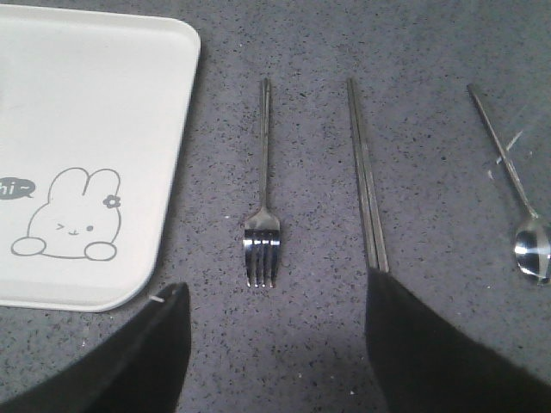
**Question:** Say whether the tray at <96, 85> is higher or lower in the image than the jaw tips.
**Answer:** The tray at <96, 85> is higher in the image.

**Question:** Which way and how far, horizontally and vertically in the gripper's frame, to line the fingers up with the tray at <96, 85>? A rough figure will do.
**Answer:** Move the gripper 15 centimetres to the left and 3 centimetres up.

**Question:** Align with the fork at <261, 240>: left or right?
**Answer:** Left.

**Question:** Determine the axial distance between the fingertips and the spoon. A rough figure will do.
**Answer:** 17 centimetres.

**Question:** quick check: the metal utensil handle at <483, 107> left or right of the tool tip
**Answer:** Right.

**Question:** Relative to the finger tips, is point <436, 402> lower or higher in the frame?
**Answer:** Point <436, 402> is lower in the frame.

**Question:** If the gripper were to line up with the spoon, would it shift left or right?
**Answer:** Right.

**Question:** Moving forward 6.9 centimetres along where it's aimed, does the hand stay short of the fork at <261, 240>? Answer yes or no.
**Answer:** Yes.

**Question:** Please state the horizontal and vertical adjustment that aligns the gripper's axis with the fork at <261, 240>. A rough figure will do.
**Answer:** 1 centimetre to the left, 6 centimetres down.

